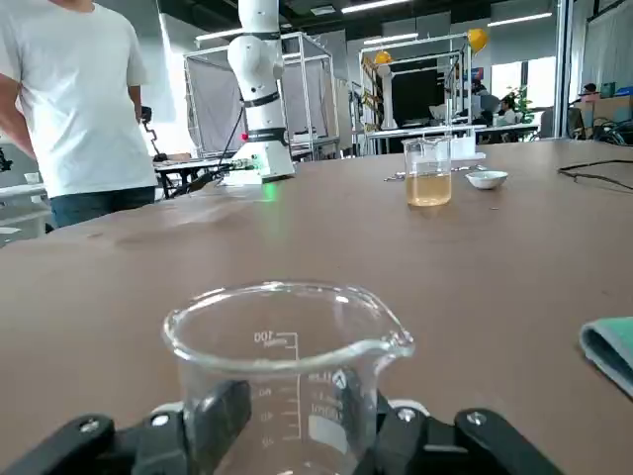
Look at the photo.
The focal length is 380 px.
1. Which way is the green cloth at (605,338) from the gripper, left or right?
right
